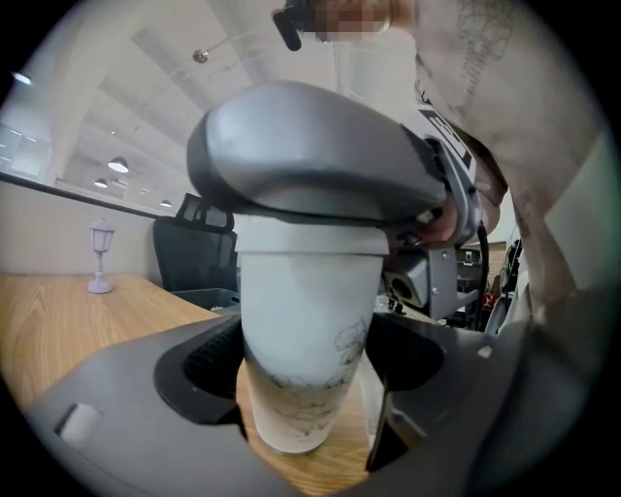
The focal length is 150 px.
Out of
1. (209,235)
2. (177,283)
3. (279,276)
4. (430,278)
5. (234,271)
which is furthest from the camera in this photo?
(234,271)

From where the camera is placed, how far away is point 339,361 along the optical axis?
2.41 inches

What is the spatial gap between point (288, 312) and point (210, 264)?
0.866 m

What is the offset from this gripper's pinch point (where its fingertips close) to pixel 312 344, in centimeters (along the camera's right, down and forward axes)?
(-0.6, -1.0, -5.2)

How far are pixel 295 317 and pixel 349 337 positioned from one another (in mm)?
29

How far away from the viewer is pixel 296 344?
58mm

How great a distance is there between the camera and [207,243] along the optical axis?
73.0 cm

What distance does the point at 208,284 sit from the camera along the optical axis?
691 millimetres

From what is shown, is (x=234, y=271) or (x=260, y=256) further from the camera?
(x=234, y=271)

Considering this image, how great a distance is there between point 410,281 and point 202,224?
35.31 inches

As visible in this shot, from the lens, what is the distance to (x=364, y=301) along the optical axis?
0.062m

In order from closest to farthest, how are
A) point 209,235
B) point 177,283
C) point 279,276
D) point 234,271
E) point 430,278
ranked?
point 279,276
point 430,278
point 177,283
point 209,235
point 234,271

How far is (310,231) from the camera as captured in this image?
0.178 feet

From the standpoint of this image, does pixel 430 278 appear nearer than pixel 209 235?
Yes

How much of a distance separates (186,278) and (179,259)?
0.095 meters

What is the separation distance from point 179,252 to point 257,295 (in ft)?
2.544

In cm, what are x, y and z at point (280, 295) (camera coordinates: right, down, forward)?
(-1.1, 2.0, 5.7)

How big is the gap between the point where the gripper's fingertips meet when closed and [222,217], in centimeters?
89.5

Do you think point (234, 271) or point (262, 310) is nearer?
point (262, 310)

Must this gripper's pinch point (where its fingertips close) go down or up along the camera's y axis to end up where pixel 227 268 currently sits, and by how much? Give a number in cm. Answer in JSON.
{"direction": "down", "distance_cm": 8.4}

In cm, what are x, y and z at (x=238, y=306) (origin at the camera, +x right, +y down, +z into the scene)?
(-28.6, 24.8, 54.6)

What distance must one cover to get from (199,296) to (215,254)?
0.263m

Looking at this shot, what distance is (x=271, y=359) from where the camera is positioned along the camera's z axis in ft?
0.200

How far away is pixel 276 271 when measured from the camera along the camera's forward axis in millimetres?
57

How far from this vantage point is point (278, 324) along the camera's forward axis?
0.188 ft

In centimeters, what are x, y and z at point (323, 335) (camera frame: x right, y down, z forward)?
(0.7, 3.9, 5.7)

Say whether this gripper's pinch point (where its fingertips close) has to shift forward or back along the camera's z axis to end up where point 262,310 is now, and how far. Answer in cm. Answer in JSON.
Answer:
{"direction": "back", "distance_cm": 5.0}
